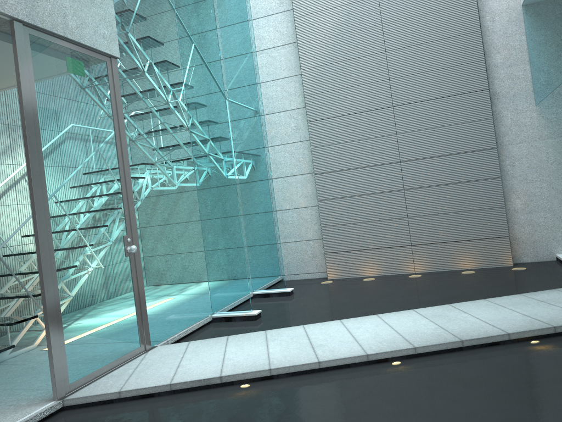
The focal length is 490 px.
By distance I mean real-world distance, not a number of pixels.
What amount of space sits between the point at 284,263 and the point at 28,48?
13.2ft

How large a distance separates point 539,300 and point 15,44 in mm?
3632

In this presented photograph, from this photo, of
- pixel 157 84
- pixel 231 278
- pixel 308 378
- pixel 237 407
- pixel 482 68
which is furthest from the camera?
pixel 482 68

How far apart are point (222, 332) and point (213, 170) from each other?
4.46ft

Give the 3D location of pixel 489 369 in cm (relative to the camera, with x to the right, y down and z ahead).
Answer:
(103, 87, 240)

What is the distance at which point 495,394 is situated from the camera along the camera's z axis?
83.2 inches

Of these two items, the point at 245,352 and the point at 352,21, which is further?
the point at 352,21

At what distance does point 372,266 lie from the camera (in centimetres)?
552

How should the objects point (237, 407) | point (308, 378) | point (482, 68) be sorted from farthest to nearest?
1. point (482, 68)
2. point (308, 378)
3. point (237, 407)

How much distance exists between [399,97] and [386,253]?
1.74 meters

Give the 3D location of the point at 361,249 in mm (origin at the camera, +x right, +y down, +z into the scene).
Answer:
(923, 627, 5549)

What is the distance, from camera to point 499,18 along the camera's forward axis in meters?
5.22

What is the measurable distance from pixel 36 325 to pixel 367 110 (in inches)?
163

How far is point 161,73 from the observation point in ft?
13.1

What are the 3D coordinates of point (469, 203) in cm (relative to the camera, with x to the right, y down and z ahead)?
(201, 10, 518)

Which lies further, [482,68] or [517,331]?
[482,68]

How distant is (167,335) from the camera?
11.8 ft

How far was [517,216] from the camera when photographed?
5.20 m

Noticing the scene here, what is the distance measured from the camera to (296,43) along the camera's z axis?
19.5 ft

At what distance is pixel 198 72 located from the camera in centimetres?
427

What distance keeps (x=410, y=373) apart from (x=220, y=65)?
2.91 metres

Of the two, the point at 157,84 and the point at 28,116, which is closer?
the point at 28,116

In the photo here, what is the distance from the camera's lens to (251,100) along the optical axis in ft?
16.8
